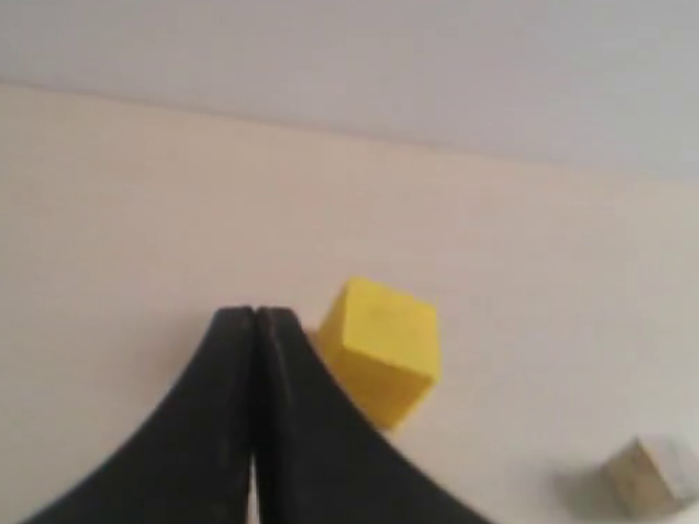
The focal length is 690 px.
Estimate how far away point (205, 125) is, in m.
0.629
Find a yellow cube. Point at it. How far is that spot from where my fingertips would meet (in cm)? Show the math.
Where the fingertips would meet: pixel (263, 358), depth: about 12.0 cm
Yellow cube: pixel (376, 339), depth: about 40.9 cm
Forward = object depth - fingertip depth = 40.9 - 12.0 = 28.9 cm
Right of the fingertips: about 7.1 cm
Down from the fingertips: about 6.6 cm
Straight-line distance = sqrt(forward^2 + right^2 + down^2) = sqrt(28.9^2 + 7.1^2 + 6.6^2) = 30.5 cm
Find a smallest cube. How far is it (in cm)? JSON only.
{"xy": [656, 475], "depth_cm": 42.2}
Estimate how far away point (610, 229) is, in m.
0.698
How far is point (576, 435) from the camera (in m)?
0.477
